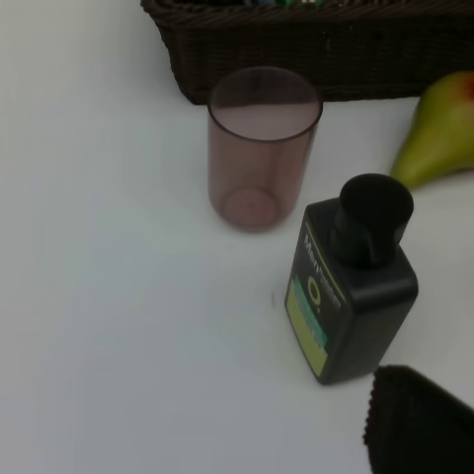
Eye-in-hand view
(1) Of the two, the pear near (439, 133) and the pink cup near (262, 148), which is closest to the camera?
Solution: Looks like the pink cup.
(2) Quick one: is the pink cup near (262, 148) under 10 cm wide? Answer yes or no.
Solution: yes
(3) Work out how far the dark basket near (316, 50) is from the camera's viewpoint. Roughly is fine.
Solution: I'd say 43 cm.
